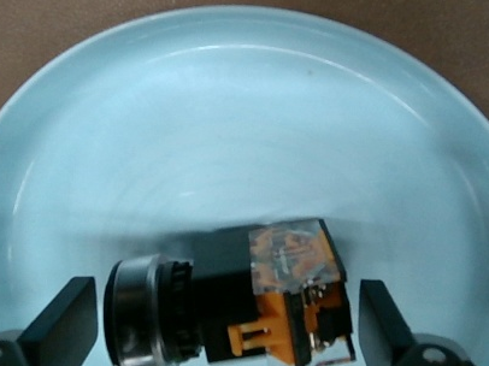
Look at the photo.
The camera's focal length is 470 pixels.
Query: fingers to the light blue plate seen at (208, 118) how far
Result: 7.0 centimeters
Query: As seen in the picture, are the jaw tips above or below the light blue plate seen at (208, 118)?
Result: below
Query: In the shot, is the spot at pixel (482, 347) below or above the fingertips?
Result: below
